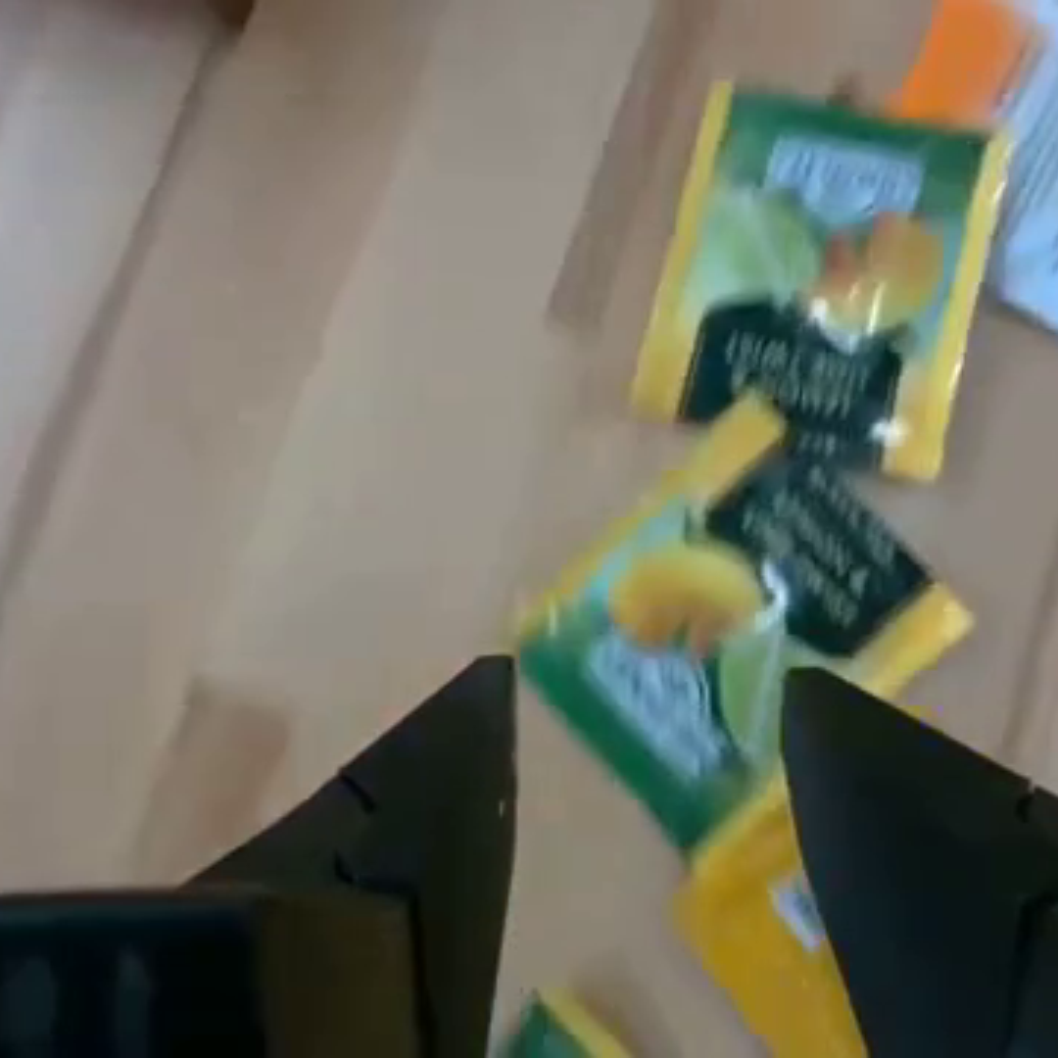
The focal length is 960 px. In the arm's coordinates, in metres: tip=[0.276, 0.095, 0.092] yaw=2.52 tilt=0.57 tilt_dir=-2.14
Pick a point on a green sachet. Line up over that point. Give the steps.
Green sachet: pixel (742, 624)
Spot straight below the gripper: (643, 725)
Gap right in the image ≈ 0.020 m
Gap up in the image ≈ 0.020 m
Image right, in the arm's axes = (cos(yaw), sin(yaw)) = (cos(2.52), sin(2.52)) = (-0.813, 0.582)
Image up, in the arm's axes = (-sin(yaw), cos(yaw)) = (-0.582, -0.813)
Move = gap right · image right + gap up · image up = 0.020 · (-0.813, 0.582) + 0.020 · (-0.582, -0.813) = (-0.028, -0.005) m
Goal = tip + move = (0.276, 0.095) + (-0.028, -0.005) = (0.248, 0.090) m
Distance to move = √((-0.028)² + (-0.005)²) = 0.028 m
Lined up before the move (within 0.02 m)? 0.028 ≥ 0.02, so no
